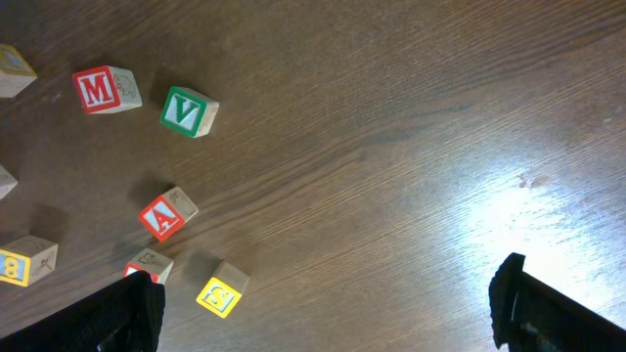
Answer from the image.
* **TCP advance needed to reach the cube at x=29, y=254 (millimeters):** 149
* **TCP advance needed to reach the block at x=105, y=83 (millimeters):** 171
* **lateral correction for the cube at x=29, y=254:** left
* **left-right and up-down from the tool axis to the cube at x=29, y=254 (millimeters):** left 248, then down 108
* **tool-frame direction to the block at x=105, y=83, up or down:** up
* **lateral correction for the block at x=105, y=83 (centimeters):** left 16
